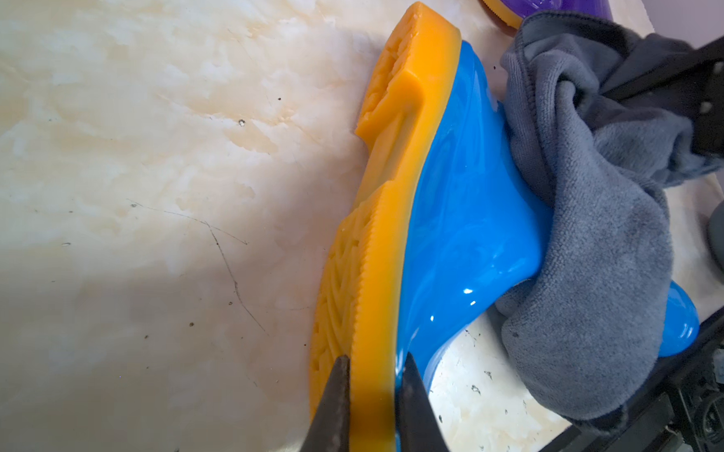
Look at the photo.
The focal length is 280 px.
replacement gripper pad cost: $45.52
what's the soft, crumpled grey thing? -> a grey cloth
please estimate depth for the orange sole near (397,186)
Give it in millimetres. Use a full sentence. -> The z-distance from the camera to the orange sole near (397,186) is 97 mm.
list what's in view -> A glossy blue shoe with an orange sole, a grey cloth, part of a purple item with an orange edge, and black gripper parts on a pale marbled surface.
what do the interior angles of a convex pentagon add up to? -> They add up to 540 degrees.
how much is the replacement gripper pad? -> The replacement gripper pad costs $45.52.
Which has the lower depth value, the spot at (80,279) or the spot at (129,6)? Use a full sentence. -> Between the spot at (80,279) and the spot at (129,6), the lens is nearest to the spot at (80,279).
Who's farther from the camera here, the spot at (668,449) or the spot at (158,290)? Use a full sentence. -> Looking at the spot at (668,449) and the spot at (158,290), the one further back is the spot at (668,449).
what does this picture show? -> A wrist-camera view of a shiny blue shoe with an orange sole at the gripper's jaws, with a grey cloth beside it over a pale marbled surface.
